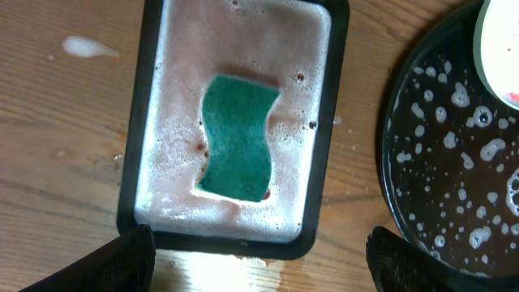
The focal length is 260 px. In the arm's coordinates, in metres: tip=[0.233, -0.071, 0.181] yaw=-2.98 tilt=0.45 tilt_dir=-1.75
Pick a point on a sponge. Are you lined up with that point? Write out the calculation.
Sponge: pixel (238, 139)
Spot straight below the gripper: (232, 175)
Gap right in the image ≈ 0.005 m
Gap up in the image ≈ 0.036 m
Image right, in the arm's axes = (cos(yaw), sin(yaw)) = (cos(-2.98), sin(-2.98)) = (-0.987, -0.161)
Image up, in the arm's axes = (-sin(yaw), cos(yaw)) = (0.161, -0.987)
Move = gap right · image right + gap up · image up = 0.005 · (-0.987, -0.161) + 0.036 · (0.161, -0.987) = (0.001, -0.036) m
New position = tip + move = (0.233, -0.071) + (0.001, -0.036) = (0.234, -0.107) m
Length of the move = √(0.001² + (-0.036)²) = 0.036 m
Lined up (within 0.02 m)? 0.036 ≥ 0.02, so no
